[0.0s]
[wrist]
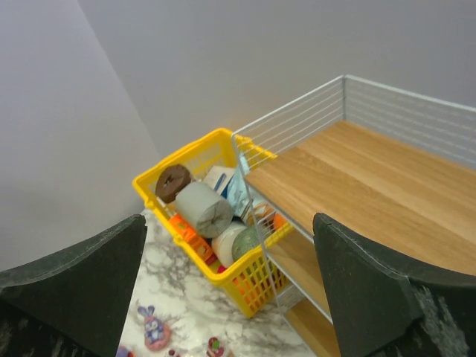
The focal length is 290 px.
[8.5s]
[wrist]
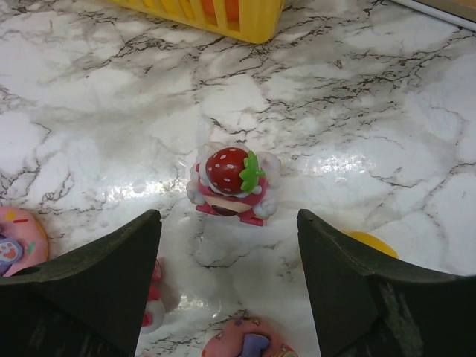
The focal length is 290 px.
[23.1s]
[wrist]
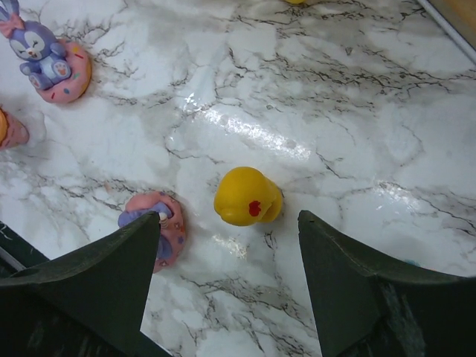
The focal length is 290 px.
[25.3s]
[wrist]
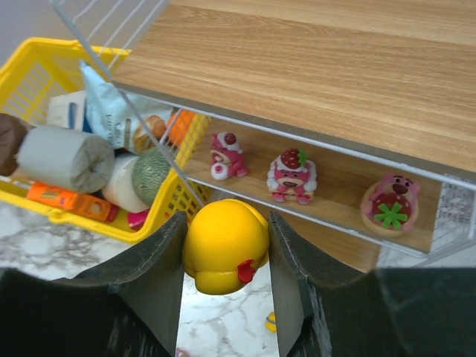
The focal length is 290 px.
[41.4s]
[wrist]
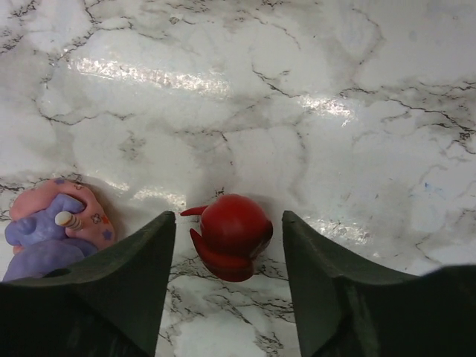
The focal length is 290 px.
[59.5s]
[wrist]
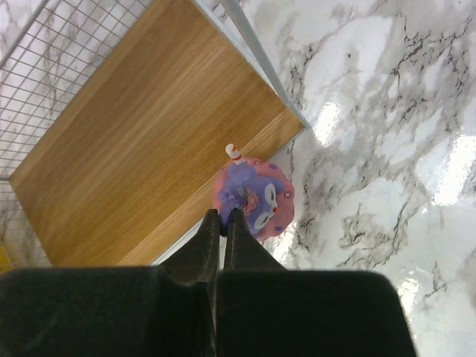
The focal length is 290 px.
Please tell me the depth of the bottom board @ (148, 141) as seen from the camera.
Looks like 270 mm.
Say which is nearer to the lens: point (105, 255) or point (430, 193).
The closer one is point (430, 193).
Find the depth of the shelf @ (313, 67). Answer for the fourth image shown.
It's 201 mm away.
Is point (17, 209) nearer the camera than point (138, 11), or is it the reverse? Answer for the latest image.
Point (138, 11), I think.
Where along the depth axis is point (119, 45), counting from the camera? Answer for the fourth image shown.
614 mm from the camera.
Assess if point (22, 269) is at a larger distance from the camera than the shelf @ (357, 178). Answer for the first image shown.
No
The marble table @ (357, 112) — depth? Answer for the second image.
I'd estimate 192 mm.
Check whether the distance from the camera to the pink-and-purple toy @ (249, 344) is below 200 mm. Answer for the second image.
Yes
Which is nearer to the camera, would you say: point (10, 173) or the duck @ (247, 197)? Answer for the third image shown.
The duck @ (247, 197) is the nearer one.
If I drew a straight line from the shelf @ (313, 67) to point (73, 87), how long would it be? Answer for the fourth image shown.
664 mm or so.
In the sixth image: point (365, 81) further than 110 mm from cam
Yes
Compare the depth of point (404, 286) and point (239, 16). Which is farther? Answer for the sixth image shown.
Point (404, 286) is further.
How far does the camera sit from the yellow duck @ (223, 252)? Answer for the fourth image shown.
Roughly 122 mm.
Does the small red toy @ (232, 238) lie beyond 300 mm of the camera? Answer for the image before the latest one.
No
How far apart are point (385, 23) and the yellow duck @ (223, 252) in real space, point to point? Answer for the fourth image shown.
I'd say 201 mm.
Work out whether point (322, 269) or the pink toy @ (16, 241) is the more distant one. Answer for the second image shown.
The farther one is the pink toy @ (16, 241).
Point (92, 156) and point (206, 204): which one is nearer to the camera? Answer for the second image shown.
Point (206, 204) is in front.
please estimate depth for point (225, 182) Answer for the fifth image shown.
It's roughly 170 mm from the lens.
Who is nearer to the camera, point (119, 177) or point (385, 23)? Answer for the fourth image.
Point (385, 23) is closer.
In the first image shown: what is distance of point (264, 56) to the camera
I'd say 664 mm.
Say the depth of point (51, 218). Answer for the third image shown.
Approximately 281 mm.
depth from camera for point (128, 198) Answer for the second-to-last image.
Around 174 mm.
